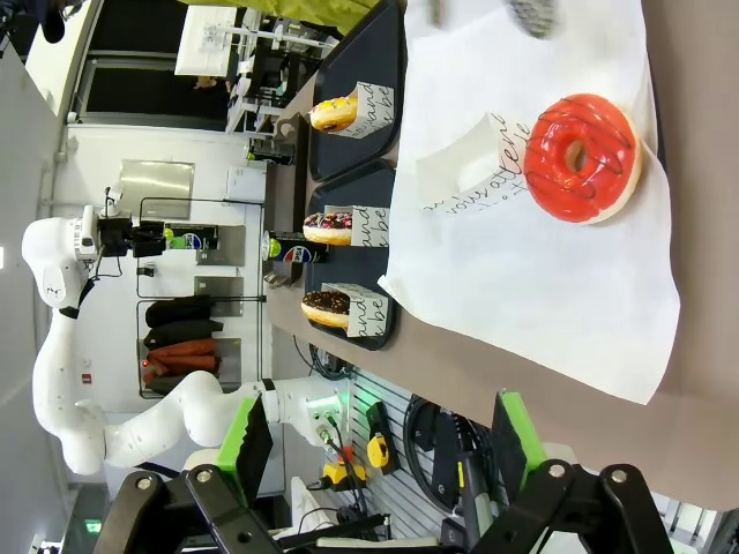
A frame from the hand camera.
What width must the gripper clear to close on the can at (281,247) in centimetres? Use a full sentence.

The can at (281,247) measures 5.0 cm across.

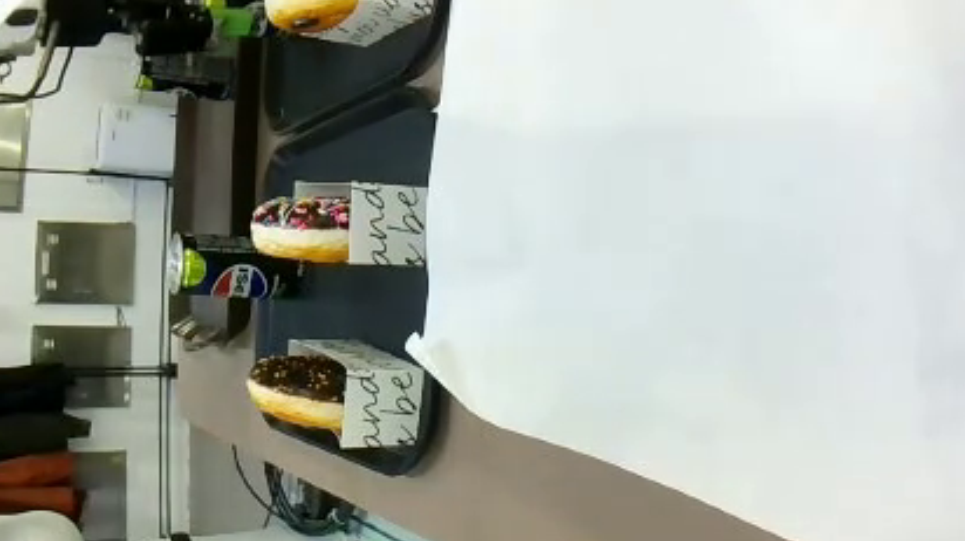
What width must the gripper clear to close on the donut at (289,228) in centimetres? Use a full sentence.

The donut at (289,228) measures 3.9 cm across.

